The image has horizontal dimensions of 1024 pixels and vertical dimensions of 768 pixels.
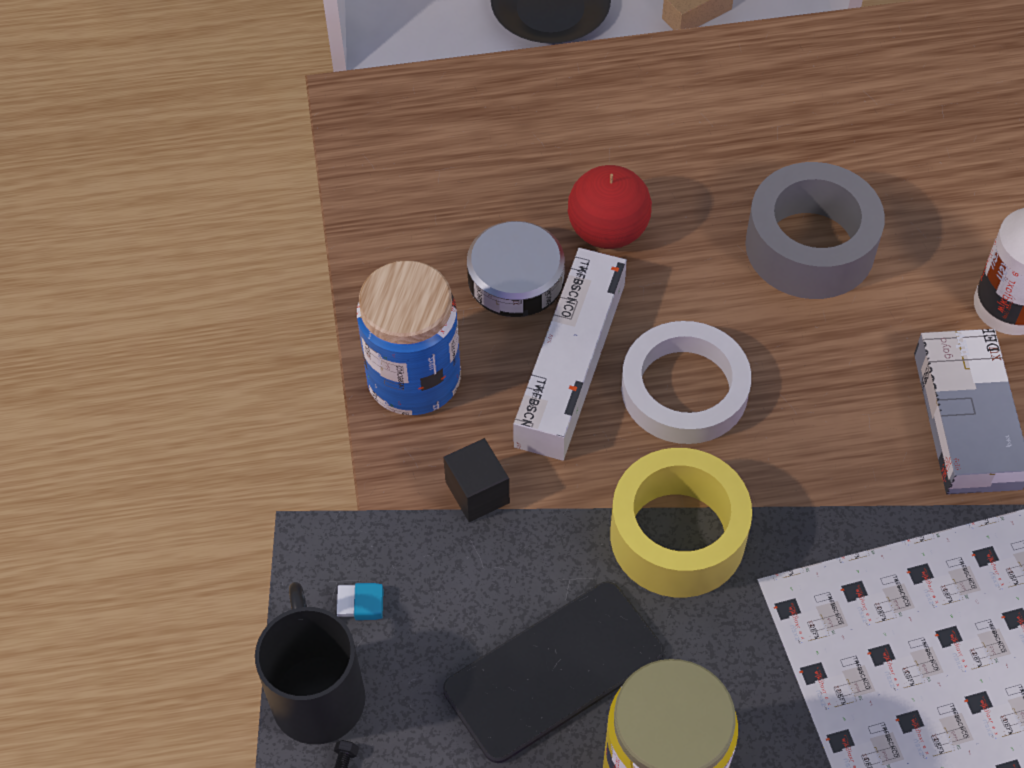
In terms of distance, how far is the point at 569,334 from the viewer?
4.553 feet

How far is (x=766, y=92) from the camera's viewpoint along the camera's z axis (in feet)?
5.188

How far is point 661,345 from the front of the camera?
4.613 ft

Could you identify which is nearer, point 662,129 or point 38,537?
point 662,129

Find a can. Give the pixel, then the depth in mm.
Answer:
(515,269), 1429 mm

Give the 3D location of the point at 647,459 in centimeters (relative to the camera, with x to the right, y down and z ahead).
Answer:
(10.7, 6.0, 131.2)

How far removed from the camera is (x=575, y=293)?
55.51 inches

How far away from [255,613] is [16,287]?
67.9cm

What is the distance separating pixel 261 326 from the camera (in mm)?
2482

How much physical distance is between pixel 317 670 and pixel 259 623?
3.221ft

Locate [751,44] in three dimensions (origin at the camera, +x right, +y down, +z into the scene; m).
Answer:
(0.233, -0.331, 1.615)

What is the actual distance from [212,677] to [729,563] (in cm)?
109.3

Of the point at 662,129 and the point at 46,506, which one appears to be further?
the point at 46,506

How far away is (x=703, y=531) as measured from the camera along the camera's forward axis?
1.331m

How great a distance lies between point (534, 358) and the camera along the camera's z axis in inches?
55.98

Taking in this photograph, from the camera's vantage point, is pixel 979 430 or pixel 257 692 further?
pixel 257 692

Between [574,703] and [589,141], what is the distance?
21.98 inches

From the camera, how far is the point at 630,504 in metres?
1.291

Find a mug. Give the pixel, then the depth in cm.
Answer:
(307, 668), 126.8 cm
